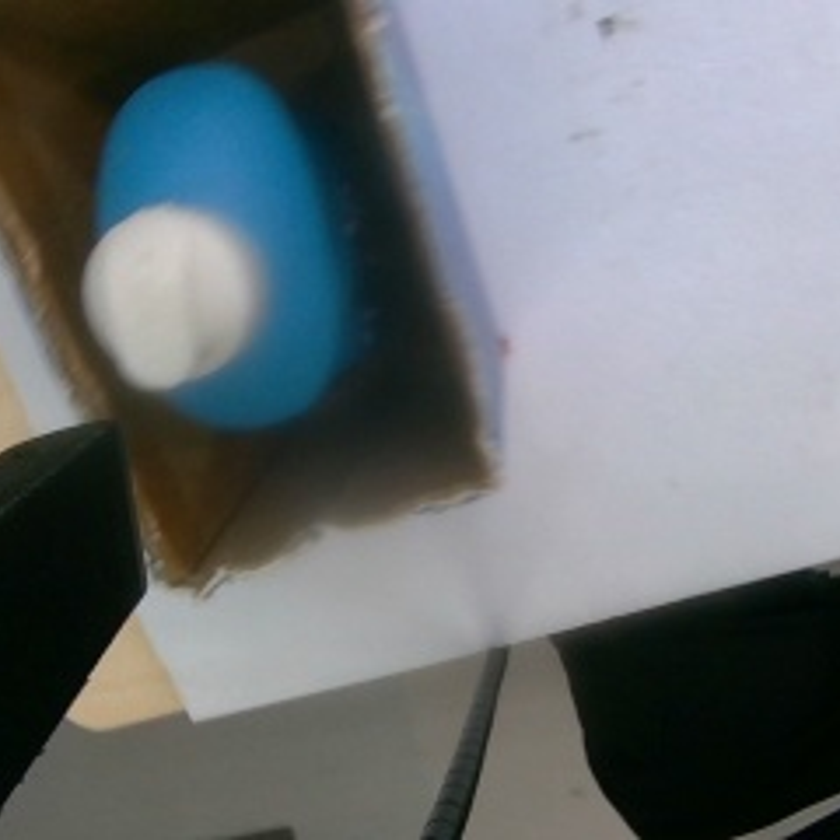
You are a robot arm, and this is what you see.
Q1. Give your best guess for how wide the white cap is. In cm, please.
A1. about 3.2 cm

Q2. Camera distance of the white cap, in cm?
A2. about 13.5 cm

